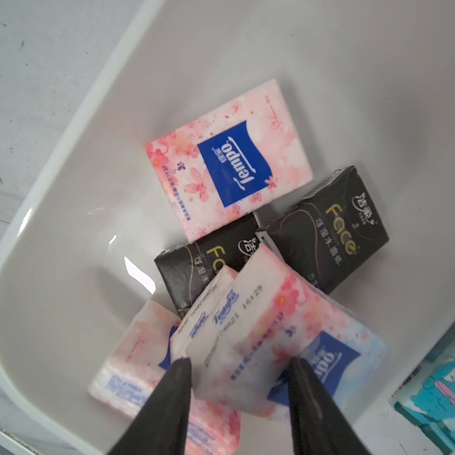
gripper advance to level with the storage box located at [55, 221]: 4 centimetres
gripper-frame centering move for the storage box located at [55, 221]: left by 8 centimetres / up by 4 centimetres
